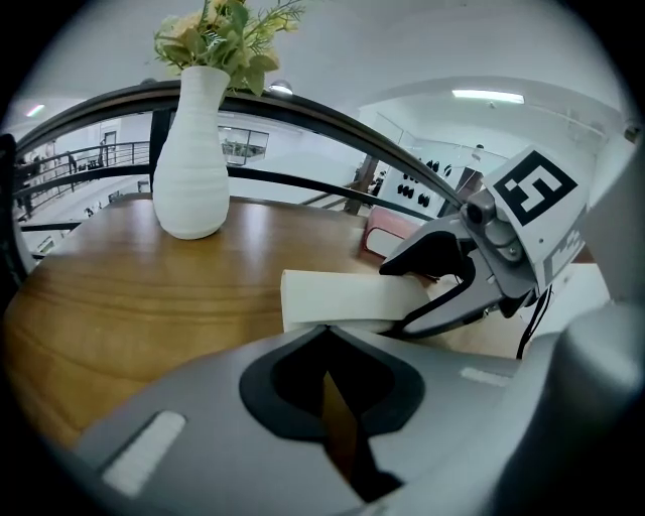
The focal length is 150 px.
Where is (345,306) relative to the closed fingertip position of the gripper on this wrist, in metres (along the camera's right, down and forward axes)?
(0.010, -0.009, 0.016)

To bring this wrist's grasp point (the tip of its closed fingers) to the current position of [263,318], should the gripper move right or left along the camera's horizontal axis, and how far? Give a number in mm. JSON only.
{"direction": "left", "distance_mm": 58}

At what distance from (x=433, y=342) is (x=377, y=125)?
3.825 meters

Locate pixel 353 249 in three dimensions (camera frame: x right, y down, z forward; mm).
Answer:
(52, -10, 273)

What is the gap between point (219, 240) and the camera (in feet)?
0.588

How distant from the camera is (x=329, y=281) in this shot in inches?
5.32

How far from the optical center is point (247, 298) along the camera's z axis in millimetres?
126

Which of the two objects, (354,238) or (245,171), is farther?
(245,171)

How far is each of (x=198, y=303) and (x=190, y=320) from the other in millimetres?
17

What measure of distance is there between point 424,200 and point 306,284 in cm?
385.2

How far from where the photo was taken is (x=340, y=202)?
2.202 m

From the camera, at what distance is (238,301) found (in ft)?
0.393

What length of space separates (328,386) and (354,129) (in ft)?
1.885

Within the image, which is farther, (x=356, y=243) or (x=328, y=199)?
(x=328, y=199)

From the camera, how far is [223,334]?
0.093 metres

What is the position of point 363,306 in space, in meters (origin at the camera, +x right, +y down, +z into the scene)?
(0.034, 0.046, 0.130)

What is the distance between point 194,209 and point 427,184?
90.3 cm

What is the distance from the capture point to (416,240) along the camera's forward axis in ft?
0.530

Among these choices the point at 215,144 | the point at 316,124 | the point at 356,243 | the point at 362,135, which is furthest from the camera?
the point at 362,135

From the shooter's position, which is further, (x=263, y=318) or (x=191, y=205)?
(x=191, y=205)

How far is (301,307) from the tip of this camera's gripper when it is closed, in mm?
29

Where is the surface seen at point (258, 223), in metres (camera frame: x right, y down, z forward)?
(-0.115, -0.056, 0.250)

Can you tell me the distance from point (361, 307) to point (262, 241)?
0.524ft

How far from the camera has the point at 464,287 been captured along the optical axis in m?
0.098

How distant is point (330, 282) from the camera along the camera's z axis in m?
0.135

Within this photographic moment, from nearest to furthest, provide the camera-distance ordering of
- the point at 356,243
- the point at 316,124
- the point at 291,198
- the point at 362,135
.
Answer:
the point at 356,243 → the point at 316,124 → the point at 362,135 → the point at 291,198
